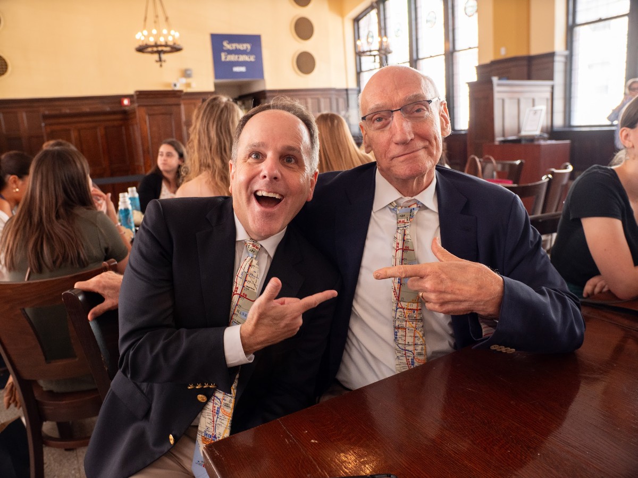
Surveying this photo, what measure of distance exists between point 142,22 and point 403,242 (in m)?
11.5

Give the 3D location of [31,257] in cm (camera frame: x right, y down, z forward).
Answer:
(-124, 8, 201)

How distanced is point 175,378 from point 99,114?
9919 mm

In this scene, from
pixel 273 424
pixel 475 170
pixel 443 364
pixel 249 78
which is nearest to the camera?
pixel 273 424

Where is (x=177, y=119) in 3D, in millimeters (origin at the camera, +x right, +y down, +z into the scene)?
(-2473, -2088, 8141)

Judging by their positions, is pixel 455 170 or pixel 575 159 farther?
pixel 575 159

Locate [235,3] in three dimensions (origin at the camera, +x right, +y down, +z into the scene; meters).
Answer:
(-2.10, -5.90, 11.71)

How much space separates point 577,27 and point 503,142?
2397 mm

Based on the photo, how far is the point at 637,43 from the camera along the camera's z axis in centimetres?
713

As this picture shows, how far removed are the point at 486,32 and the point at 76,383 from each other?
9.48 m

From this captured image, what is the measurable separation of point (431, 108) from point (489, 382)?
877 mm

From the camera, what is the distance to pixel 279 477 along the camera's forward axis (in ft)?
2.55

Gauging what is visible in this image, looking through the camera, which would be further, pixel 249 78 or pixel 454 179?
pixel 249 78

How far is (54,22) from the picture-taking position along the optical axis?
32.9 ft

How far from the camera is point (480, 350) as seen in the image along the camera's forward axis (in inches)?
47.8

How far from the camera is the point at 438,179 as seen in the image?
152 cm

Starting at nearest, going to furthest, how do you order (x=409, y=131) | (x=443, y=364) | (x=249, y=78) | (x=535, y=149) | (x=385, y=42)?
(x=443, y=364) → (x=409, y=131) → (x=535, y=149) → (x=385, y=42) → (x=249, y=78)

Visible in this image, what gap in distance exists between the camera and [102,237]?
7.15 ft

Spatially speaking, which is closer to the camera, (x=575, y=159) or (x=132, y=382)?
(x=132, y=382)

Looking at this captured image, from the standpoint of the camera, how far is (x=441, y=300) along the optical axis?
1.09 metres

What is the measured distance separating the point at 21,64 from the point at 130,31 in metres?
2.41

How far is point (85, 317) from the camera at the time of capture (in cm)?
134

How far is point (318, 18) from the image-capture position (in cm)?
1287
